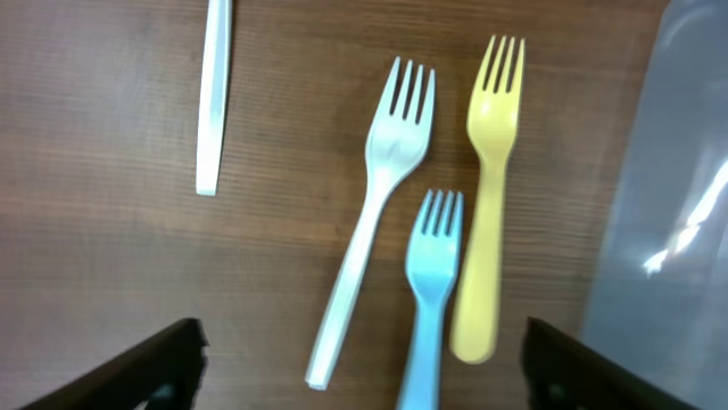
Q: Would you say the blue fork at x=433, y=249 is left or right of the gripper? Answer in a sentence.
A: Relative to the gripper, the blue fork at x=433, y=249 is on the right.
Q: Does the pale-yellow plastic fork at x=496, y=97 appear on the left or right relative to the tool tip? Answer in a sentence.
A: For alignment with the pale-yellow plastic fork at x=496, y=97, the direction of travel is right.
Q: Tool tip moves 110 mm along its heading. Still short of the white handle at x=334, y=324 afterwards? Write 1 for yes and 0 for no.
A: 0
Q: The white handle at x=334, y=324, relative to the gripper: left side or right side? Answer in a sentence.
A: The side of the gripper that the white handle at x=334, y=324 is on is the left.
Q: how much to move the arm left or right and up or down so it lines up with the white fork at x=398, y=140
Answer in a sentence.
A: Aligning the claw with the white fork at x=398, y=140 in the end effector's frame takes 16 mm right and 25 mm up.
Q: From the tips of the fingers, how far forward along the approach axis is the white fork at x=398, y=140? Answer in a sentence.
A: Along the gripper's pointing direction, the white fork at x=398, y=140 lies ahead of the fingertips by 93 mm.
